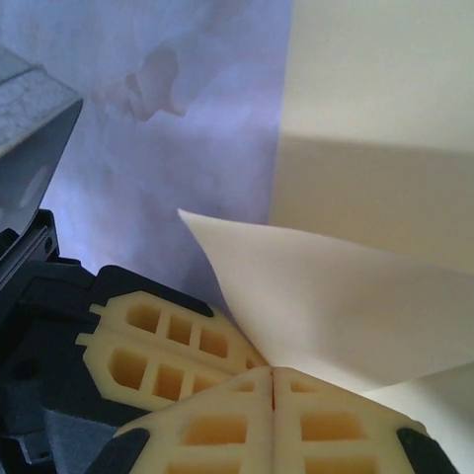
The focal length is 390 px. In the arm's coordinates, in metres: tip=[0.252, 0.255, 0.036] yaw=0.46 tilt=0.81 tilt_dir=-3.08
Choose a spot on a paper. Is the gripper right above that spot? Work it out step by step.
Paper: at (363, 318)
Where the gripper would land: (332, 354)
Error right in the picture ≈ 0.010 m
Error up in the picture ≈ 0.014 m
Picture right, in the arm's axes = (cos(yaw), sin(yaw)) = (cos(0.46), sin(0.46)) = (0.896, 0.444)
Picture up, in the arm's axes = (-sin(yaw), cos(yaw)) = (-0.444, 0.896)
Move = error right · picture right + error up · picture up = 0.010 · (0.896, 0.444) + 0.014 · (-0.444, 0.896) = (0.003, 0.017) m
New position = tip + move = (0.252, 0.255) + (0.003, 0.017) = (0.255, 0.272) m
Length of the move = √(0.003² + 0.017²) = 0.017 m
Lined up (within 0.02 m)? 0.017 < 0.02, so yes
